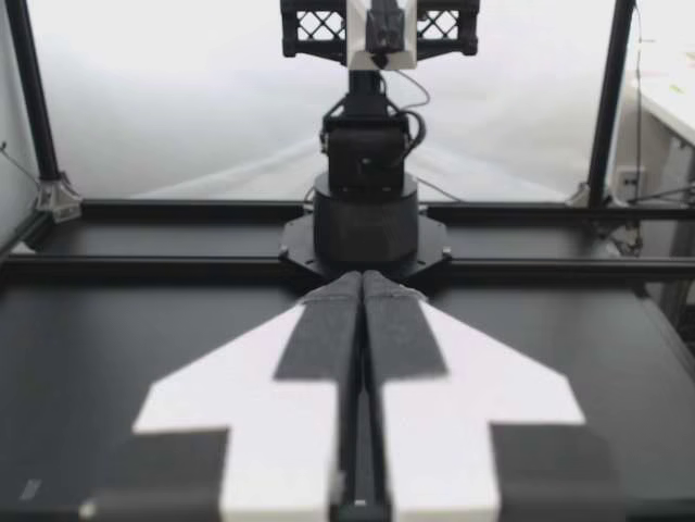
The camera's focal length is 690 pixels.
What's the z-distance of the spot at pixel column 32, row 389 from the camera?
It's 591 millimeters away.
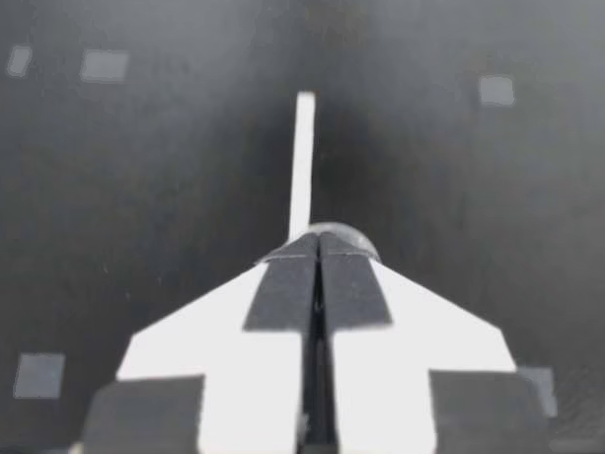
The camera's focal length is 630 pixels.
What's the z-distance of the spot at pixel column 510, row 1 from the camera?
It's 360 millimeters away.
